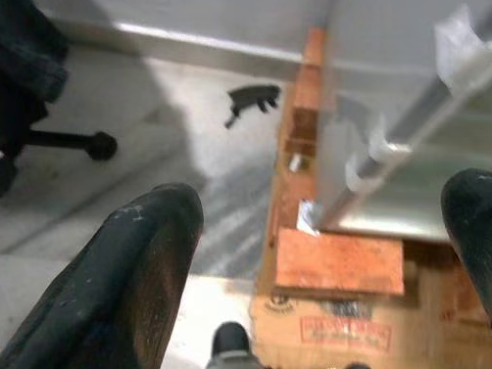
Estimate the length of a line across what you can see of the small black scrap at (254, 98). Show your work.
Real span ≈ 12.2 cm
Endpoints: (230, 109), (279, 88)
Span in the image = √((279 - 230)² + (109 - 88)²) = 53 px
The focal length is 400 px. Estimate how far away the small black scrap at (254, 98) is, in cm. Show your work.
Distance from the camera = focal length × real span / span in the image = 400 × 12.2 / 53 = 92.1 cm
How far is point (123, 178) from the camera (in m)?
0.814
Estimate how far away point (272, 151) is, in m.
0.872
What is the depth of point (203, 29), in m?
0.825
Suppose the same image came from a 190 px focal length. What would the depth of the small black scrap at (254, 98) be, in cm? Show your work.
Distance from the camera = focal length × real span / span in the image = 190 × 12.2 / 53 = 43.7 cm
